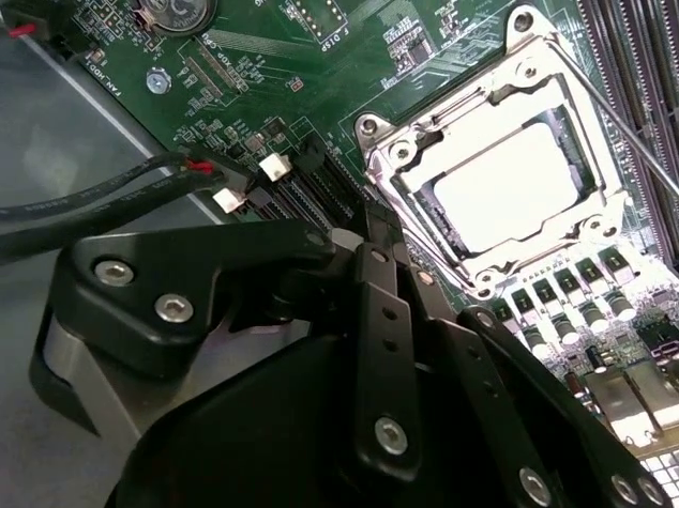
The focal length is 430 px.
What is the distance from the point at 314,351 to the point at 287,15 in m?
0.100

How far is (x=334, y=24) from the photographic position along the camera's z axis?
127 millimetres

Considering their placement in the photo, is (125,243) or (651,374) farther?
(651,374)

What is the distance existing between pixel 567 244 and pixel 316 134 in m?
0.110

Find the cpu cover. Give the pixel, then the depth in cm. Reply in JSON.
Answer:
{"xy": [426, 157], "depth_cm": 14.4}

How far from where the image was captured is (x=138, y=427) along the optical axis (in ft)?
0.209

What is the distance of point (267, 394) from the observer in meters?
0.070

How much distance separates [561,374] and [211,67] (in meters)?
0.225

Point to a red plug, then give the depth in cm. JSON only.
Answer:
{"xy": [199, 166], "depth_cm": 12.6}

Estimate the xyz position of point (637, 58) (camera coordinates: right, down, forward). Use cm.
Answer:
(9.3, -6.1, 13.0)

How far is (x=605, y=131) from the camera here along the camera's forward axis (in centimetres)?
14.5

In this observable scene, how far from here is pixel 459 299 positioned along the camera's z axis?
0.634 feet

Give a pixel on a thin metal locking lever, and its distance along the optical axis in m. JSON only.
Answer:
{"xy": [630, 137], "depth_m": 0.126}

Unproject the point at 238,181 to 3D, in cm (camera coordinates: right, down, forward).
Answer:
(-3.2, -2.3, 13.3)

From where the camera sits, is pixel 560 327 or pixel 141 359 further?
pixel 560 327

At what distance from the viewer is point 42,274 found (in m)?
0.093

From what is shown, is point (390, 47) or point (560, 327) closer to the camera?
point (390, 47)

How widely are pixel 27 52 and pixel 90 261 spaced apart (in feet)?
0.292

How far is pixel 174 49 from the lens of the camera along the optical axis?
0.427 feet

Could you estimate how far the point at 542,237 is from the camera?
16.6 centimetres
